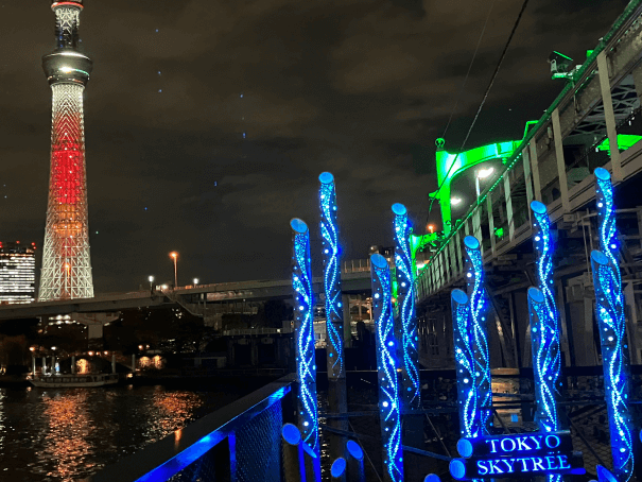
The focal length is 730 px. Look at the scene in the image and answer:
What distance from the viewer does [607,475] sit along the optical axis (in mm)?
12393

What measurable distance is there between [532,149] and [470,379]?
566cm

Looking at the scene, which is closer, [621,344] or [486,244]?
[621,344]

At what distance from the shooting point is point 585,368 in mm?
17842

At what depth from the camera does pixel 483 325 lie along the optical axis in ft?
44.2

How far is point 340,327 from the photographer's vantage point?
41.6 feet

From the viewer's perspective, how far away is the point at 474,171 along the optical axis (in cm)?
6594

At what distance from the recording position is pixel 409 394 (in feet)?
50.7

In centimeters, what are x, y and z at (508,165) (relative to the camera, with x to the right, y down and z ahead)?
(446, -182, 1769)

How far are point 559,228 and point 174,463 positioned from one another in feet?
41.7

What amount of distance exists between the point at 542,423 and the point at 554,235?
177 inches

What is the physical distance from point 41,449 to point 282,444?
120 ft

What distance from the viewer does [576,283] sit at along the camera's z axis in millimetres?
20922

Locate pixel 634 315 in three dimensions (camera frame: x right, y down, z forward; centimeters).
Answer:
(566, 134, 1379)

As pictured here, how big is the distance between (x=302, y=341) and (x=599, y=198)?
5.17 m

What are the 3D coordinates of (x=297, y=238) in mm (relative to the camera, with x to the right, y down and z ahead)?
(-428, -53, 13190)

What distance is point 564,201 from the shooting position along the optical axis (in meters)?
13.6

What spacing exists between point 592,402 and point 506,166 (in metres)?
5.75

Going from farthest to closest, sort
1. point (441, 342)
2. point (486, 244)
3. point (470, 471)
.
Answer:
1. point (441, 342)
2. point (486, 244)
3. point (470, 471)

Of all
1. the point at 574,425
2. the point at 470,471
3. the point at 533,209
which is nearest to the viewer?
the point at 470,471

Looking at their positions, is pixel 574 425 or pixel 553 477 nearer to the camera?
pixel 553 477

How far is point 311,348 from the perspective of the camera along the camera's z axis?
12407 mm

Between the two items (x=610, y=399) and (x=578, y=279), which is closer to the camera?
(x=610, y=399)
